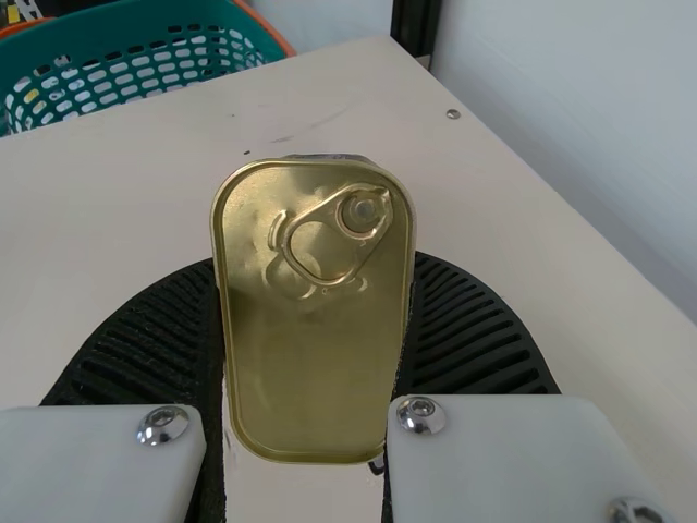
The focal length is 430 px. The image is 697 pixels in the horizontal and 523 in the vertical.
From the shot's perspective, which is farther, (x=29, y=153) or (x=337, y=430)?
(x=29, y=153)

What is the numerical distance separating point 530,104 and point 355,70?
0.190 m

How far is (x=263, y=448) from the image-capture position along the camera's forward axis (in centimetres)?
12.0

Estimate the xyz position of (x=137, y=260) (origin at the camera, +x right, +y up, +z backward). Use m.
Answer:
(-0.165, 0.000, -0.332)

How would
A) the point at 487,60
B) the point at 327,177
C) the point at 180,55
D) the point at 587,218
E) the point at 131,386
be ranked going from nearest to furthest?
the point at 131,386 → the point at 327,177 → the point at 587,218 → the point at 487,60 → the point at 180,55

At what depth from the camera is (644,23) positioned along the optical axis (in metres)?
0.298

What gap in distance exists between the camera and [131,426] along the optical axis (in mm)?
62

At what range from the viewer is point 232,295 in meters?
0.110

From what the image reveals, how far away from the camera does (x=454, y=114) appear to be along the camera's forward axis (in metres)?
0.433

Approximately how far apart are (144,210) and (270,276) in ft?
0.977

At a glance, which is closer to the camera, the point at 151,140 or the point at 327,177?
the point at 327,177

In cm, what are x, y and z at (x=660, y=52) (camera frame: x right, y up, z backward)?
(21.8, 14.6, -29.6)

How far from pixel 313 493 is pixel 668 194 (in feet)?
1.103

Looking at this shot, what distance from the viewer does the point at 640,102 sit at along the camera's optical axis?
321mm

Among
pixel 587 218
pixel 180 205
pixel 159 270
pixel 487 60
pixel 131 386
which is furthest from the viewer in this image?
pixel 487 60

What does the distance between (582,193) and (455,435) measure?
1.312ft

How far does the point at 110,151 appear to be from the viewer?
0.400 meters

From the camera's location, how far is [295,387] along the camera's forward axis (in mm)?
116

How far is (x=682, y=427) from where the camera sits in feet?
0.866

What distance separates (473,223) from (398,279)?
26.5 centimetres

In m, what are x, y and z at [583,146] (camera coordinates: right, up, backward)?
(0.209, 0.102, -0.380)

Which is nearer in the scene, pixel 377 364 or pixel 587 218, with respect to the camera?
pixel 377 364

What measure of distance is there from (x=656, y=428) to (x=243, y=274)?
0.286 metres
